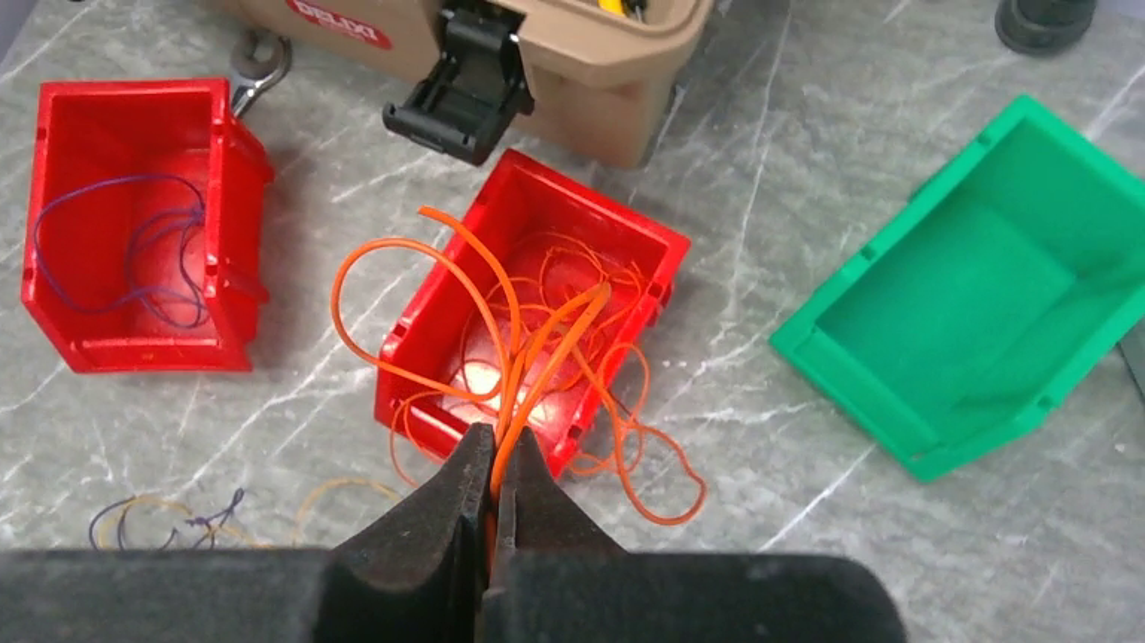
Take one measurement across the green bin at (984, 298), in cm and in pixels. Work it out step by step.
True size ≈ 12.1 cm
Edges: (902, 208), (1077, 383)
Size in pixels = √((1077 - 902)² + (383 - 208)²) = 247 px
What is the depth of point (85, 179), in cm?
42.5
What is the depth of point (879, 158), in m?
0.43
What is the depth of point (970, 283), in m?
0.41
